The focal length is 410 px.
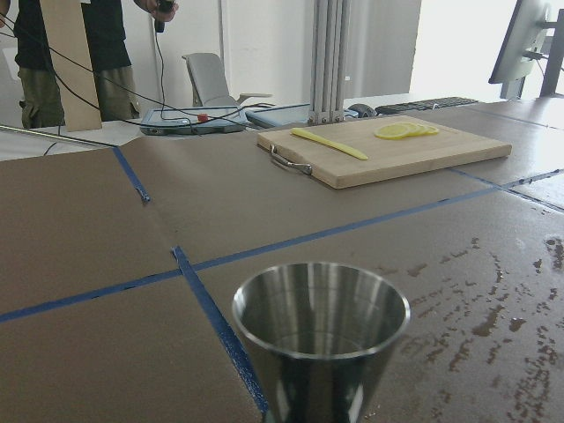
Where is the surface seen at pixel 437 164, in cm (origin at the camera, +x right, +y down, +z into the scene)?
(21.5, -6.9, 56.8)

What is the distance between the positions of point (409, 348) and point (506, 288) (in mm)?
115

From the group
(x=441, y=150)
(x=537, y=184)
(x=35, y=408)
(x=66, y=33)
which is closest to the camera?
(x=35, y=408)

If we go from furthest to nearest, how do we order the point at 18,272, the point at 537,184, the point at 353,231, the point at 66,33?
1. the point at 66,33
2. the point at 537,184
3. the point at 353,231
4. the point at 18,272

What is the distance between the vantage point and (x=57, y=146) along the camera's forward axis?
984 mm

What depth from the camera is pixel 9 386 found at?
0.232 metres

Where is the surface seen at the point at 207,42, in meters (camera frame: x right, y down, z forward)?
(-0.458, -1.050, 2.513)

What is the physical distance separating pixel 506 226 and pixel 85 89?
1105 millimetres

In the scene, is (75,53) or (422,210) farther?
(75,53)

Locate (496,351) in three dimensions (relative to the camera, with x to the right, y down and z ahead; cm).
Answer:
(13.7, 8.8, 26.0)

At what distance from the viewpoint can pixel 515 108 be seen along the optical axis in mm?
998

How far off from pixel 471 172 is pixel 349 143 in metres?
0.179

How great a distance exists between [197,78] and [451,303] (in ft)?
6.648

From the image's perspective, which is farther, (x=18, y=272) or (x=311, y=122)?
(x=311, y=122)

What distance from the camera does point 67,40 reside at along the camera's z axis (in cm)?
106.8

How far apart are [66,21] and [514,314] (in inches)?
46.95

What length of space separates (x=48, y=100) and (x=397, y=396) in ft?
5.105

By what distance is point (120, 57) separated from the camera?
1513mm

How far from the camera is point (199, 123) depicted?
112.7 centimetres

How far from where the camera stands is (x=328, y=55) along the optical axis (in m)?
0.745

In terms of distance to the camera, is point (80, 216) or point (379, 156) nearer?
point (80, 216)

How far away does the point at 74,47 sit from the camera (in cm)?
108.0

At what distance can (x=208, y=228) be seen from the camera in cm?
41.0
